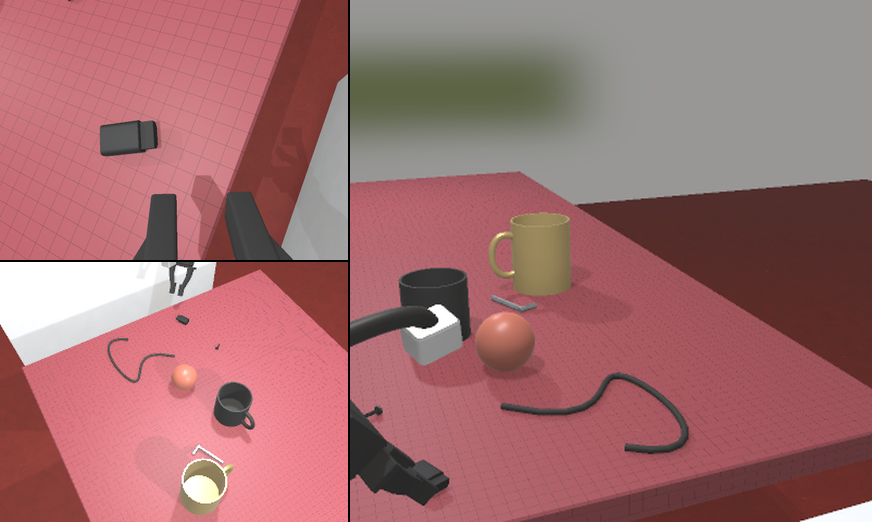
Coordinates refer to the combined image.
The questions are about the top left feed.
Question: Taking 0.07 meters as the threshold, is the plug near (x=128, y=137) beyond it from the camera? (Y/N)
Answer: Y

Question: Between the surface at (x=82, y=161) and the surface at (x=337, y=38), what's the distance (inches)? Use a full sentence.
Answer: In the real scene, the surface at (x=82, y=161) and the surface at (x=337, y=38) are separated by 44 inches, point to point.

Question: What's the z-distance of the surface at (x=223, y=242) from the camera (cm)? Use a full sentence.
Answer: The surface at (x=223, y=242) is at a depth of 92 centimeters.

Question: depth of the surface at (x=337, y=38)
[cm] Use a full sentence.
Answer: Looking through the camera, the surface at (x=337, y=38) is about 93 centimeters away.

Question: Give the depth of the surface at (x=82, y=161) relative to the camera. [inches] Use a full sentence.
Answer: Measured from the camera, the surface at (x=82, y=161) is 7 inches away.

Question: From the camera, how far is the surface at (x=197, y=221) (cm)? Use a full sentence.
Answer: From the lens, the surface at (x=197, y=221) is about 14 centimeters away.

